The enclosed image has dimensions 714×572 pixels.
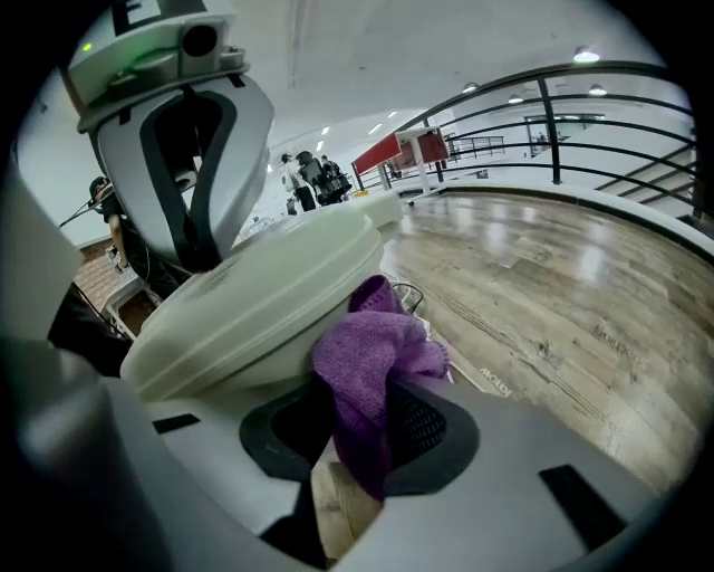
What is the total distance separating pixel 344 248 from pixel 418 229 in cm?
116.0

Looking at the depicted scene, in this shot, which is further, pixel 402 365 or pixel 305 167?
pixel 305 167

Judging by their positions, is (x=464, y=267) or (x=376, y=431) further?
(x=464, y=267)

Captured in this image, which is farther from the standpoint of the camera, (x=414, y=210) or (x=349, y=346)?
(x=414, y=210)

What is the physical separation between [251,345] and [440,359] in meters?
0.113

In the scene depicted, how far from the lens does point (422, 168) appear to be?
154.6 cm

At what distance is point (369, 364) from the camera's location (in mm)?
78

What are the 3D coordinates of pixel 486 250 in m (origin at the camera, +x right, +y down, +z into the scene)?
(0.554, -0.167, 0.628)

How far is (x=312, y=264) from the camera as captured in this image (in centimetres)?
7.6

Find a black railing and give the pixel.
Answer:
(552, 133)

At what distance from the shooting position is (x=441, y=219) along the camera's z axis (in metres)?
1.100

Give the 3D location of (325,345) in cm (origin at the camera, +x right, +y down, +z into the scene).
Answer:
(-1.9, 3.0, 8.6)

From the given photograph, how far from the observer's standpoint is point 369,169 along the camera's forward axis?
6.256 feet

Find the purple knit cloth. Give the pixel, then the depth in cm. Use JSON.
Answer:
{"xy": [373, 356], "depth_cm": 7.9}

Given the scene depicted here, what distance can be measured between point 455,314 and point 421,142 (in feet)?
6.607

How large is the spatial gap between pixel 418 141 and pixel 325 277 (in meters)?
2.256

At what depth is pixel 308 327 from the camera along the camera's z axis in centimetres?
8.3

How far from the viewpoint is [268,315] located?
69mm

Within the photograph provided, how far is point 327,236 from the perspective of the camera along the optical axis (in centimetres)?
8.4
